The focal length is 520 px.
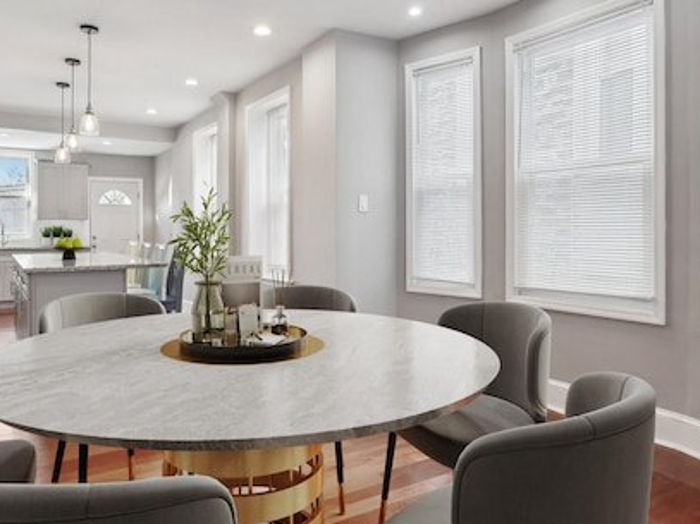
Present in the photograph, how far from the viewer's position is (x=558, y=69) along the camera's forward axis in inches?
129

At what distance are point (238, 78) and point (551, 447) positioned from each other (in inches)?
192

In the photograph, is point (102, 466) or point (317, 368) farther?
point (102, 466)

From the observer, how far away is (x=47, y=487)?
54 cm

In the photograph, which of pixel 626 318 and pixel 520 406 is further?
pixel 626 318

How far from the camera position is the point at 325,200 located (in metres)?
4.00

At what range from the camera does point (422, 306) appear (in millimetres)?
4106

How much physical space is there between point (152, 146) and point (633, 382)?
8.04 meters

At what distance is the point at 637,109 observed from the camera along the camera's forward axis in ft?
9.59

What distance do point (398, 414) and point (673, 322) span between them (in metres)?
2.35

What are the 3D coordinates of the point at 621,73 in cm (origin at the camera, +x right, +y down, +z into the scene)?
(151, -106, 298)

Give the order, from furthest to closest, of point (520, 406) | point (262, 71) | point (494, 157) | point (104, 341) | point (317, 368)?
point (262, 71) → point (494, 157) → point (520, 406) → point (104, 341) → point (317, 368)

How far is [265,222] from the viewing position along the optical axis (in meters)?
5.25

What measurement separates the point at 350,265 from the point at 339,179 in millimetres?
655

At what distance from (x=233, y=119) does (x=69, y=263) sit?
247 cm

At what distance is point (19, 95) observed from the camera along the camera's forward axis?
5.50m

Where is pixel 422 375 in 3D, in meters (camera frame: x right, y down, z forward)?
(0.18, 0.28, 1.35)

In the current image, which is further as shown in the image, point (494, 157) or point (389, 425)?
point (494, 157)

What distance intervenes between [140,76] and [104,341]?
4.04 m

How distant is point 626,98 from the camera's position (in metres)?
2.96

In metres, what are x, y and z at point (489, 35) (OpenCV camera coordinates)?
(0.96, -1.59, 3.63)

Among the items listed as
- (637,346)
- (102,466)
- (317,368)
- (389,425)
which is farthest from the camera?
(637,346)

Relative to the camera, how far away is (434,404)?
113cm
